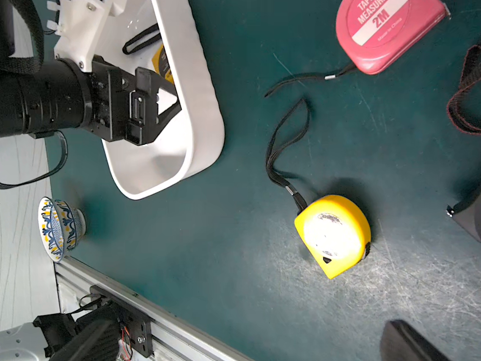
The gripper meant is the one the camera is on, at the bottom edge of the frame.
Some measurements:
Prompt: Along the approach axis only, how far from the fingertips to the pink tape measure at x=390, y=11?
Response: 16.7 cm forward.

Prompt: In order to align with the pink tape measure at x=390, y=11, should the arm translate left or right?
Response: Right, I think.

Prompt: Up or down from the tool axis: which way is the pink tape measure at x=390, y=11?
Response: Go up.

